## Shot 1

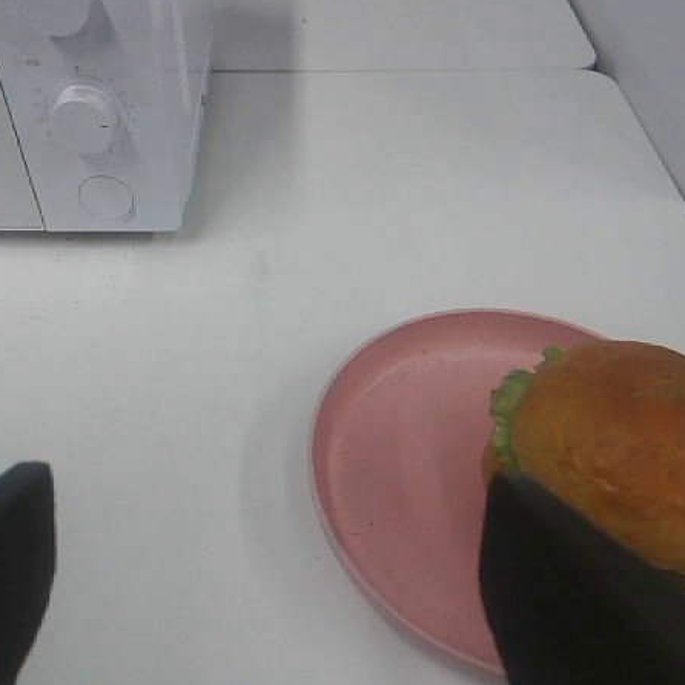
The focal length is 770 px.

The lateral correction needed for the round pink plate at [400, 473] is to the right.
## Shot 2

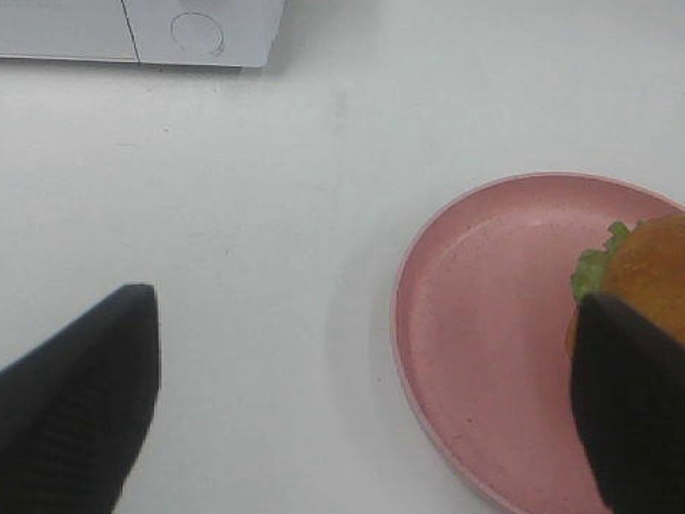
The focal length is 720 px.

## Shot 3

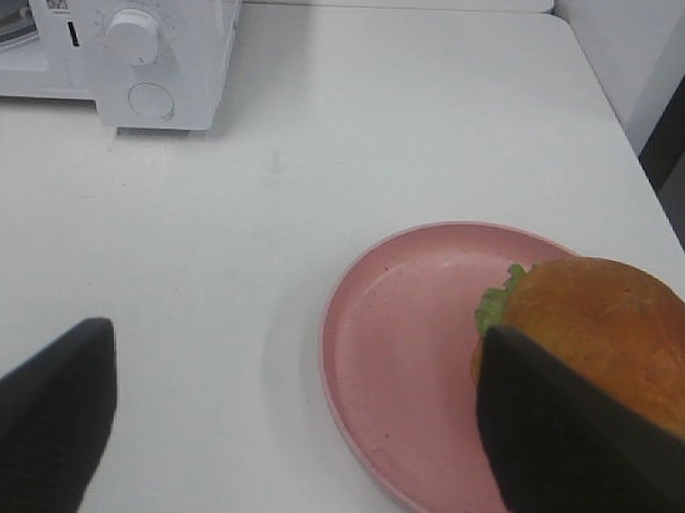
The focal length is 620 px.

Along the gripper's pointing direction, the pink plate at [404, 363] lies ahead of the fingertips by 21.3 cm.
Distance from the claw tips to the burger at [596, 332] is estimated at 19.0 cm.
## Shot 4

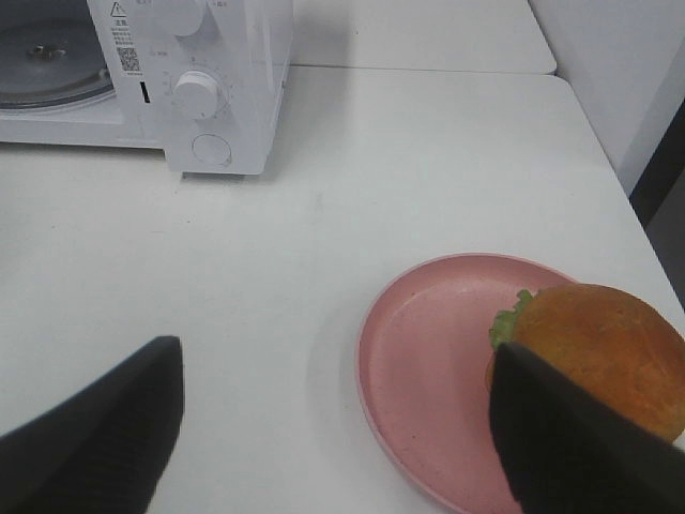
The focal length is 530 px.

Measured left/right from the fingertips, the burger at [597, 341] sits 12.8 cm right.
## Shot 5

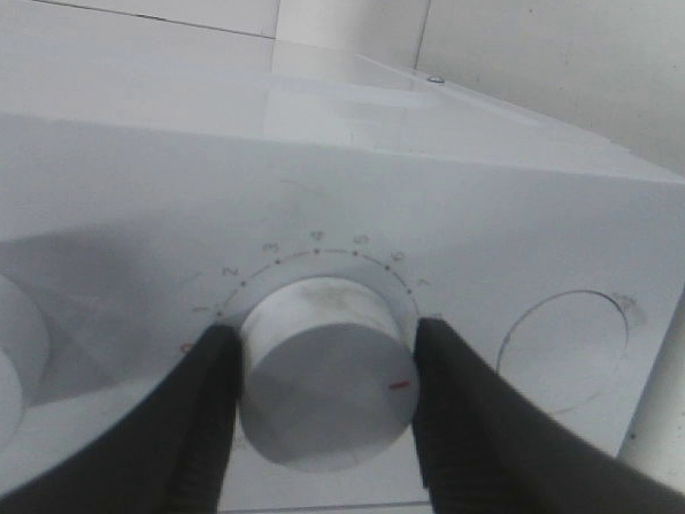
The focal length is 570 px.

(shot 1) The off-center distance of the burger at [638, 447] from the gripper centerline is 13.5 cm right.
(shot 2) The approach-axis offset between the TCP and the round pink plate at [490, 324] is 22.0 cm.
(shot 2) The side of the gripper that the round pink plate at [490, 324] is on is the right.
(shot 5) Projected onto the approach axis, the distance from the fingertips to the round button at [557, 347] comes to 1.3 cm.
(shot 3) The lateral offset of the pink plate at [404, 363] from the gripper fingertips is 6.4 cm right.
